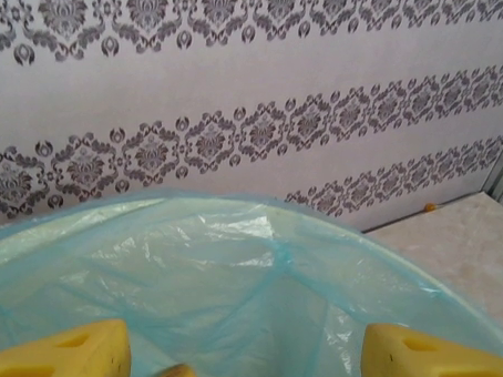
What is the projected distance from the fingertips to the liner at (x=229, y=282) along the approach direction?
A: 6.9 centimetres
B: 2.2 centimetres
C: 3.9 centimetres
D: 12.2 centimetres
D
